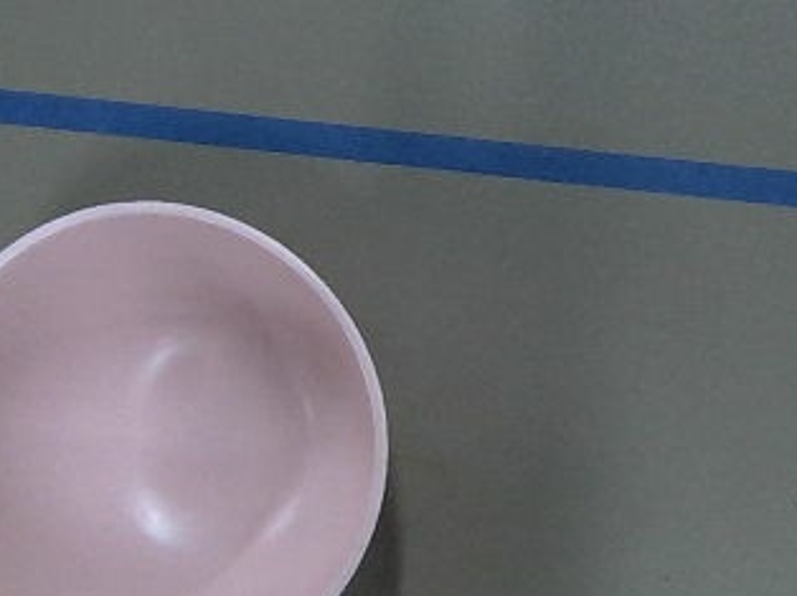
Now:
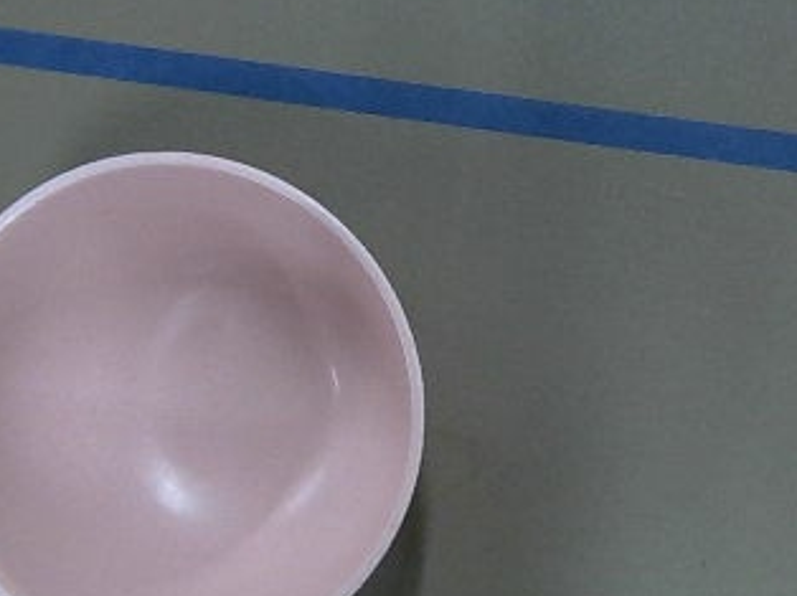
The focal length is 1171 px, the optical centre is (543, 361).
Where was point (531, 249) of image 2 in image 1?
[495, 282]
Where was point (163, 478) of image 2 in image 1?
[149, 509]
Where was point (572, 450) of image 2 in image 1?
[540, 472]
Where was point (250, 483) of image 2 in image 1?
[232, 512]
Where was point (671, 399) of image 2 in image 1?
[632, 421]
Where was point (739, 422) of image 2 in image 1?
[698, 441]
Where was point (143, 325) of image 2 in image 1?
[127, 365]
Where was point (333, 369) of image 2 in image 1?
[309, 401]
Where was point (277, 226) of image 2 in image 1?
[250, 268]
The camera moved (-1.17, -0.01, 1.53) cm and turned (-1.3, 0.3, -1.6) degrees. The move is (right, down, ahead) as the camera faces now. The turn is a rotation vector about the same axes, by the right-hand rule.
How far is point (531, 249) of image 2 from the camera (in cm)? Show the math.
Same point in image 1: (495, 282)
Lens distortion: small
With the camera's turn undone = (495, 282) rotated by (1.3, -0.3, 1.6) degrees = (491, 254)
Parallax in x = 491 - 531 = -40 px
Pixels from centre = 491 - 543 = -52 px
Depth = (focal length * move right - pixels from centre * move ahead) / parallax = (1171 * (-1.17) - (-52) * 1.53) / (-40) = (-1370.07 - (-79.56)) / (-40) = -1290.51 / (-40) = 32.3 cm
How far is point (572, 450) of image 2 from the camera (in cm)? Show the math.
Same point in image 1: (540, 472)
Lens distortion: small
With the camera's turn undone = (540, 472) rotated by (1.3, -0.3, 1.6) degrees = (531, 445)
Parallax in x = 531 - 572 = -41 px
Pixels from centre = 531 - 543 = -12 px
Depth = (focal length * move right - pixels from centre * move ahead) / parallax = (1171 * (-1.17) - (-12) * 1.53) / (-41) = (-1370.07 - (-18.36)) / (-41) = -1351.71 / (-41) = 33.0 cm
